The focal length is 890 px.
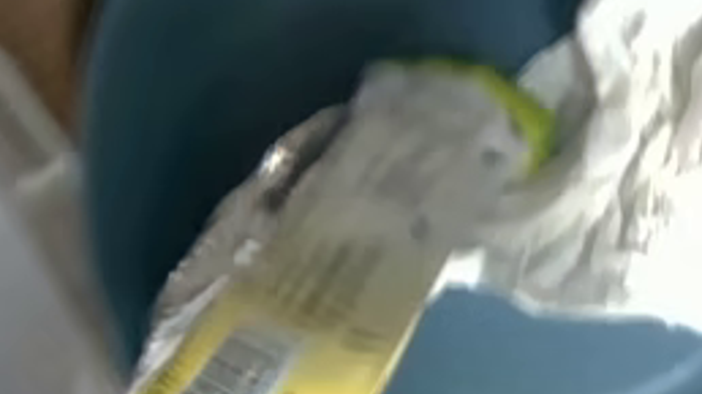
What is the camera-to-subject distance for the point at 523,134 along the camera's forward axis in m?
0.209

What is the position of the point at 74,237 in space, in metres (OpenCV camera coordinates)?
(-0.073, 0.012, 0.249)

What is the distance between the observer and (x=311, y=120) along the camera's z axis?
0.212 m

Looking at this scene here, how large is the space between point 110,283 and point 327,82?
75mm

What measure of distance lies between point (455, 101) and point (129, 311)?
8.8cm

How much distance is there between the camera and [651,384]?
0.213 m

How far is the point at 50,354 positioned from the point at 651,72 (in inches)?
6.77

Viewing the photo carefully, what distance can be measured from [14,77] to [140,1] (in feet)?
0.239

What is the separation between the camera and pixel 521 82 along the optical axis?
0.224m

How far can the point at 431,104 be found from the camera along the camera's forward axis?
0.682 ft

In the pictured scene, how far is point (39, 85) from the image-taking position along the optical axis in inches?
10.22

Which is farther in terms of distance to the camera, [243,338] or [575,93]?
[575,93]

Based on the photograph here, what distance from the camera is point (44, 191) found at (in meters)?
0.253

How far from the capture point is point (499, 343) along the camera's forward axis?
222 millimetres

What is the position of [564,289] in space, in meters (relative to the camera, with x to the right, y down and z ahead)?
(0.050, 0.022, 0.203)

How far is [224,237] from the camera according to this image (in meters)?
0.200

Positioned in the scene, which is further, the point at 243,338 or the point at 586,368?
the point at 586,368

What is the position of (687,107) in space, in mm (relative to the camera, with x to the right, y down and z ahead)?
(75, -20, 193)

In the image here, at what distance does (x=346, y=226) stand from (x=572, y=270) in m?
0.055

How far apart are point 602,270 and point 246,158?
0.302 ft

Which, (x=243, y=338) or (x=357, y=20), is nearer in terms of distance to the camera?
(x=243, y=338)
